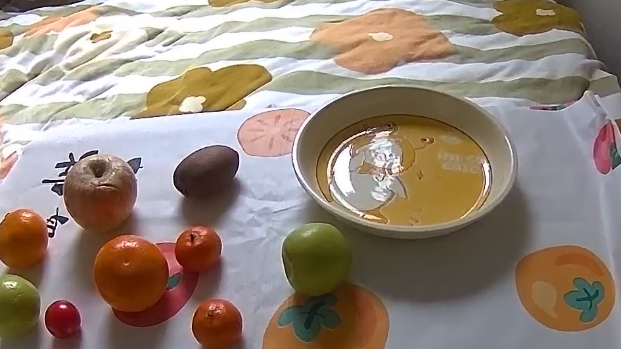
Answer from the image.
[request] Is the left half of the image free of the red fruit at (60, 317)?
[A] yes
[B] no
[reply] B
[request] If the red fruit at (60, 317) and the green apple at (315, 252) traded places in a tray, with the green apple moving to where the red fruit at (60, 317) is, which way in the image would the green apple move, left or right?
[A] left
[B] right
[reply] A
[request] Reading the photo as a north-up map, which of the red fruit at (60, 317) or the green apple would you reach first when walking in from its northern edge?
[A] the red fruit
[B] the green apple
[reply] B
